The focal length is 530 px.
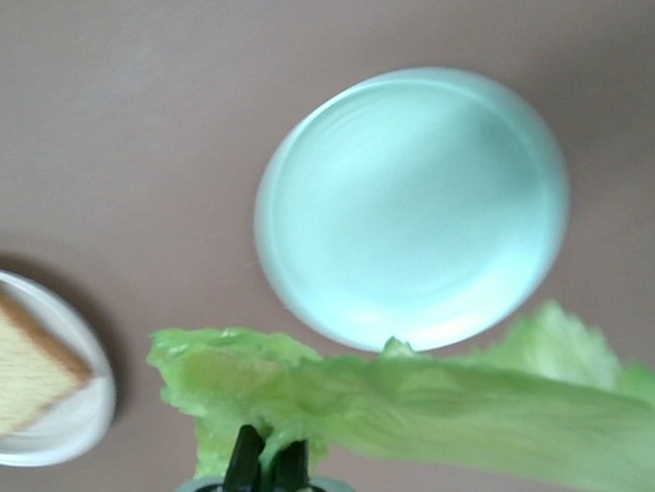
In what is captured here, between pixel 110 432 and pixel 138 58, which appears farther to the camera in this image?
pixel 110 432

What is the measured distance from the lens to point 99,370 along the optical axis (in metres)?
0.434

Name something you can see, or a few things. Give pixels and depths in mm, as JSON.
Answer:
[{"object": "beige plate", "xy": [62, 434], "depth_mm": 459}, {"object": "lettuce", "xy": [457, 406], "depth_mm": 137}, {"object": "mint plate", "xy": [411, 208], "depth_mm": 377}]

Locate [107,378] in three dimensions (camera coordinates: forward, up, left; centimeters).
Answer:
(43.6, -11.1, 18.5)

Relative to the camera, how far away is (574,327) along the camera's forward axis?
147 mm

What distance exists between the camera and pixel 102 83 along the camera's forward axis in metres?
0.356

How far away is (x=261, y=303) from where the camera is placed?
1.365ft

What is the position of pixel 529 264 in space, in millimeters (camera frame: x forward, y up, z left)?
(376, -13, -141)

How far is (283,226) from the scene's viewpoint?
37.1 centimetres

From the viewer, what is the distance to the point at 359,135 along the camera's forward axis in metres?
0.355

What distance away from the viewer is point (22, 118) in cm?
36.7

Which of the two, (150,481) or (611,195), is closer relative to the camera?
(611,195)

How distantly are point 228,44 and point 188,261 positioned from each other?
6.30 inches

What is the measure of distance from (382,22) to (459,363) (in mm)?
258

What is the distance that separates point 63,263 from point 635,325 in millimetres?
447

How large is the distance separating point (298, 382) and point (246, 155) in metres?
0.266

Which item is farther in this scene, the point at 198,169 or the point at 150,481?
the point at 150,481

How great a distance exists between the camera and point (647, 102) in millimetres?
349
